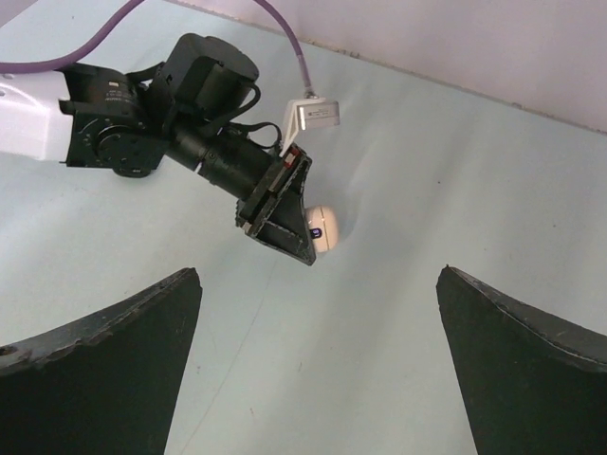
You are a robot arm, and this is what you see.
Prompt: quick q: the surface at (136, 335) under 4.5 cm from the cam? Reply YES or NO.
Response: NO.

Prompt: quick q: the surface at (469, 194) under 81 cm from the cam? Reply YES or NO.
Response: YES.

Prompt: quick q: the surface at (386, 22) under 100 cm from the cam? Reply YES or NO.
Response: YES.

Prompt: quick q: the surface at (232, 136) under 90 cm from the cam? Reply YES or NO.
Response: YES.

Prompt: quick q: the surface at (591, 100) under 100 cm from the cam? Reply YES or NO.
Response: YES.

